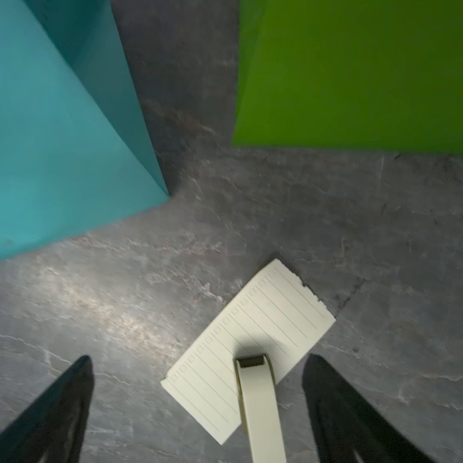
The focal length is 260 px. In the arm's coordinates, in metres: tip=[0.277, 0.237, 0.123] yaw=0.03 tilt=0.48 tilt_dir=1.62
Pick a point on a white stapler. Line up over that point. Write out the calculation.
White stapler: at (259, 396)
Going straight down, the gripper lands at: (200, 294)
Error right in the image ≈ 0.042 m
Error up in the image ≈ -0.060 m
Image right, in the arm's axes = (cos(yaw), sin(yaw)) = (cos(0.03), sin(0.03)) = (1.000, 0.030)
Image up, in the arm's axes = (-sin(yaw), cos(yaw)) = (-0.030, 1.000)
Move = error right × image right + error up × image up = 0.042 × (1.000, 0.030) + (-0.060) × (-0.030, 1.000) = (0.044, -0.059) m
New position = tip + move = (0.277, 0.237) + (0.044, -0.059) = (0.321, 0.178) m
Distance to move = √(0.044² + (-0.059)²) = 0.074 m
Lined up before the move (within 0.02 m)? 0.074 ≥ 0.02, so no
